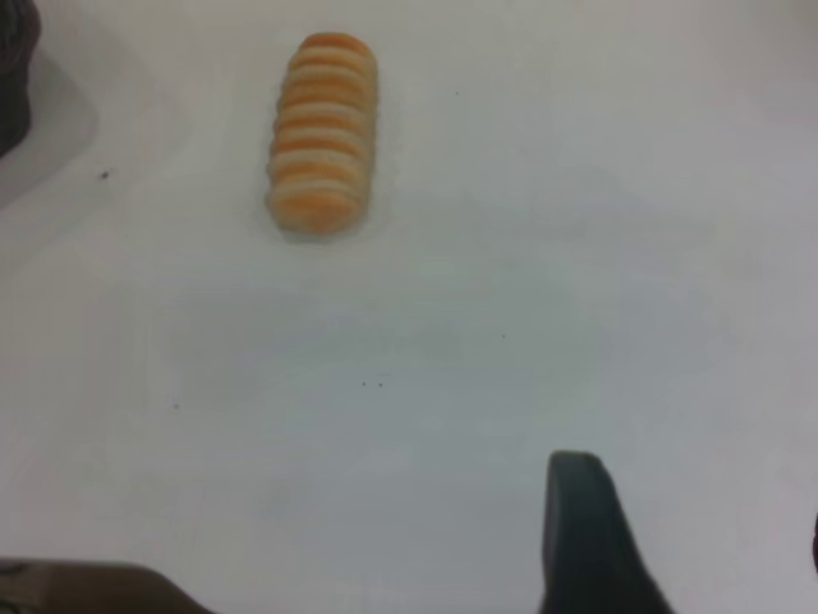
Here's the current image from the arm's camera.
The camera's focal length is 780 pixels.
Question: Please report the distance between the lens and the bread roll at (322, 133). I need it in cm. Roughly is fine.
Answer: 47 cm

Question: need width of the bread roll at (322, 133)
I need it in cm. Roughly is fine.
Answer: 6 cm

